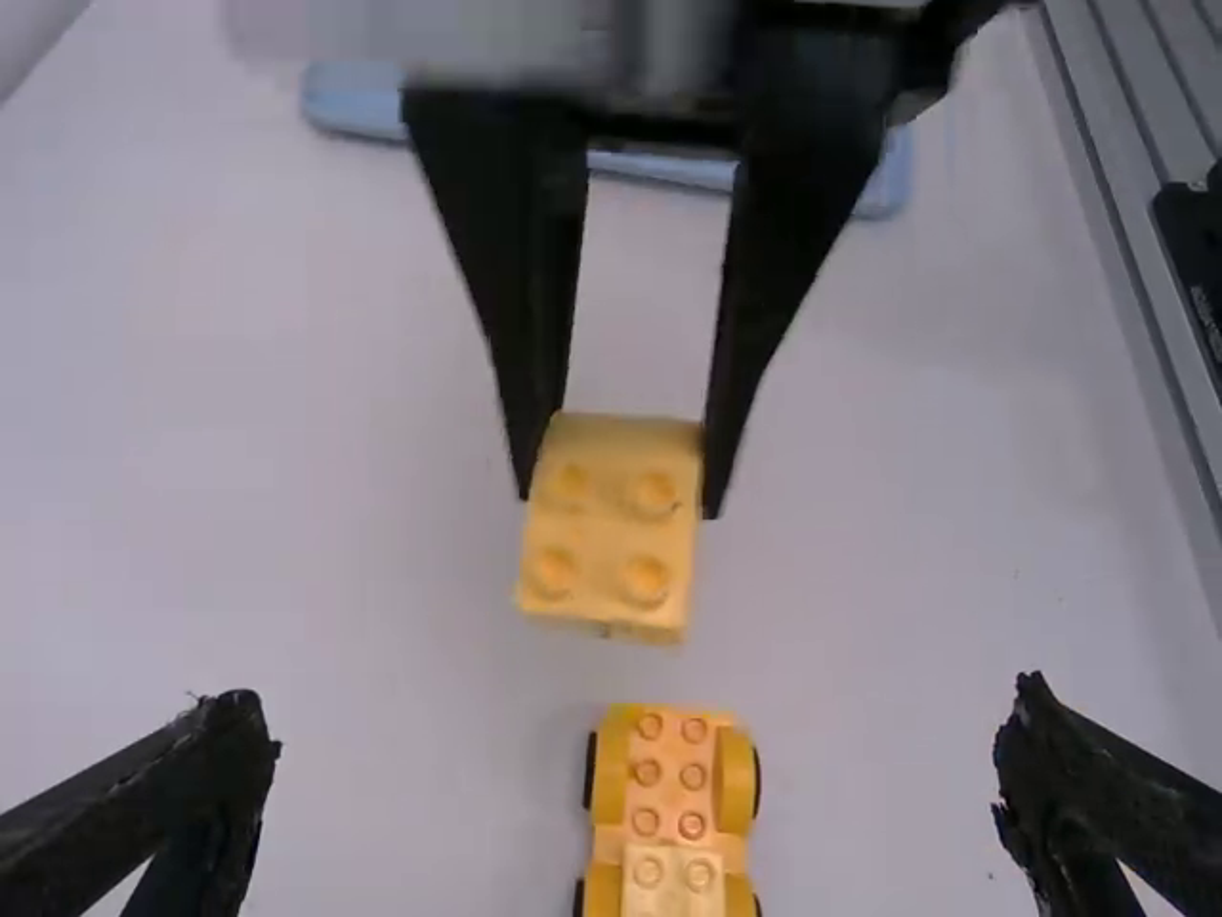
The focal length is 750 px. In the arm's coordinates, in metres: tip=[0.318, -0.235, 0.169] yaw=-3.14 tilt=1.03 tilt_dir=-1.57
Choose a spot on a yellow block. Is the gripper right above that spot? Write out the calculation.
Yellow block: pixel (613, 507)
Spot straight below the gripper: (628, 859)
Offset right in the image ~ -0.003 m
Offset up in the image ~ 0.047 m
Image right, in the arm's axes = (cos(yaw), sin(yaw)) = (cos(-3.14), sin(-3.14)) = (-1.000, -0.002)
Image up, in the arm's axes = (-sin(yaw), cos(yaw)) = (0.002, -1.000)
Move = offset right * image right + offset up * image up = -0.003 * (-1.000, -0.002) + 0.047 * (0.002, -1.000) = (0.003, -0.047) m
Target = tip + move = (0.318, -0.235) + (0.003, -0.047) = (0.321, -0.282) m
Distance to move = sqrt(0.003**2 + (-0.047)**2) = 0.047 m
Lined up (within 0.02 m)? 0.047 >= 0.02, so no
